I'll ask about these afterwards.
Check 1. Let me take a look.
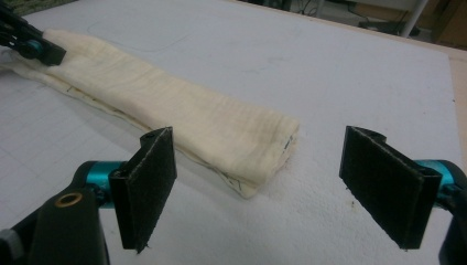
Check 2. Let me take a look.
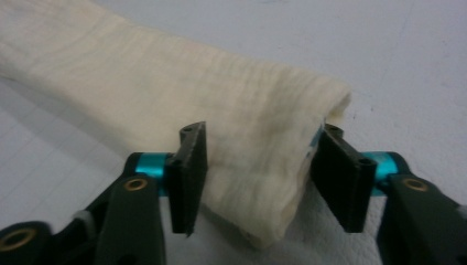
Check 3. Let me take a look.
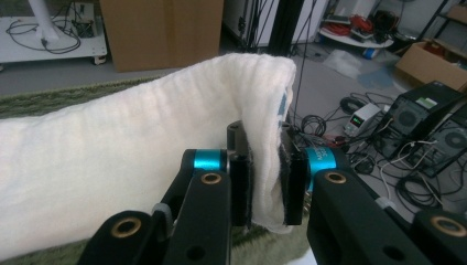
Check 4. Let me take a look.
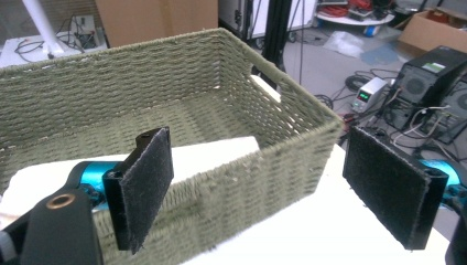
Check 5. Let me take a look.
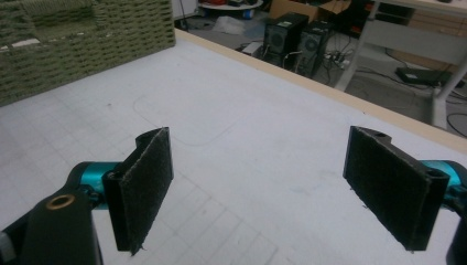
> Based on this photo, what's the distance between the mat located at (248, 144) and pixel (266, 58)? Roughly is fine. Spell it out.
One hundred fifty-five centimetres
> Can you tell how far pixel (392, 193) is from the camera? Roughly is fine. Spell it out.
Eight centimetres
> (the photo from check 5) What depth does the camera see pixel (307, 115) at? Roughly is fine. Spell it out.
Thirty-five centimetres
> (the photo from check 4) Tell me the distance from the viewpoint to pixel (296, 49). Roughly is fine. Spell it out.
Two hundred fourteen centimetres
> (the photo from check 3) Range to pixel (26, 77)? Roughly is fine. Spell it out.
One hundred fifty-two centimetres
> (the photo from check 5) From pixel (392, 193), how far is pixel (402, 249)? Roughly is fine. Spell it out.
Nineteen centimetres
